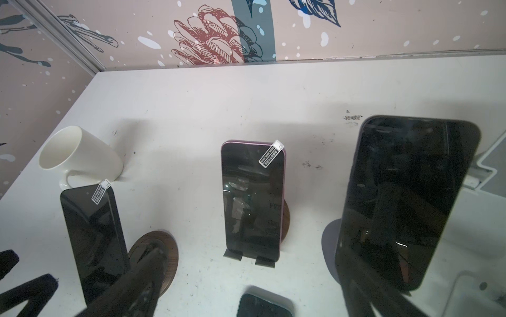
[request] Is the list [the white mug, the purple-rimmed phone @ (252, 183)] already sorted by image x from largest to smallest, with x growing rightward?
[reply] no
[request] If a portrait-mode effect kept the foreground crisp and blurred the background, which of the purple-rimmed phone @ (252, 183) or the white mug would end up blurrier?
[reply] the white mug
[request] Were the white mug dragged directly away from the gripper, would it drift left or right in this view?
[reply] left
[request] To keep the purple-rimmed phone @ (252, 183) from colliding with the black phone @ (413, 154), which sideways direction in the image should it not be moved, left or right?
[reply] right
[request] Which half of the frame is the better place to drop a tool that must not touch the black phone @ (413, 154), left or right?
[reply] left
